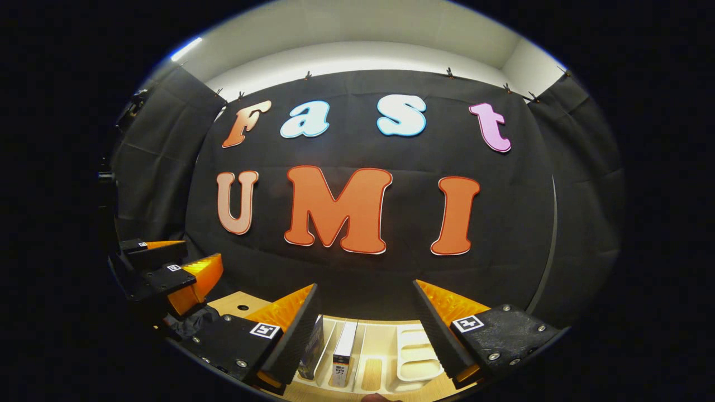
how far away is the surface at (426, 243) from the camera in this shot

0.548 meters

how far away is the surface at (336, 153) from the camera in this shot

0.598 meters

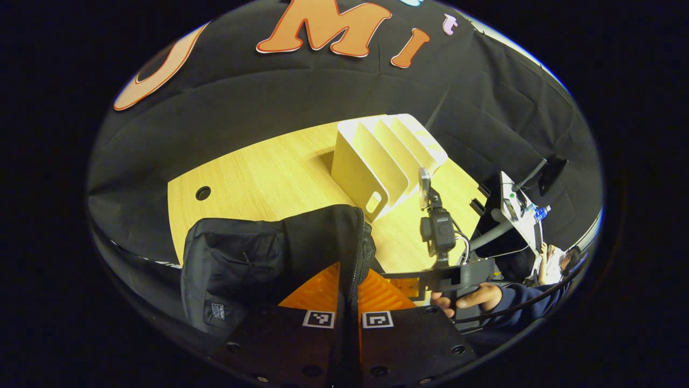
how far away is the surface at (198, 195) from the camera in this shot

0.401 meters

how far away is the surface at (450, 96) from the camera in this shot

0.839 meters

